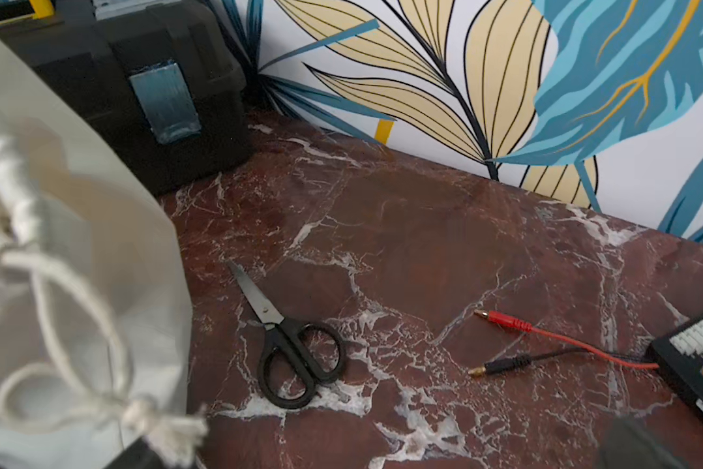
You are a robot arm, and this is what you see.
fingertip move to the drawstring near (171, 432) ... 4.7 centimetres left, 0.5 centimetres up and 0.2 centimetres back
